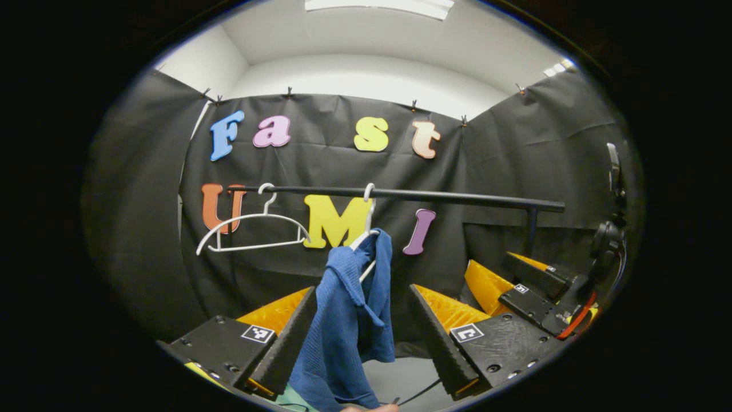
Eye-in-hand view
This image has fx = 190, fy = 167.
The z-distance from the camera to the spot at <282, 104> is 77.6cm.
The z-distance from the camera to the spot at <273, 94> is 76.2cm.
The z-distance from the camera to the spot at <231, 315> is 74.4cm.
The z-distance from the camera to the spot at <467, 198> is 21.7cm.
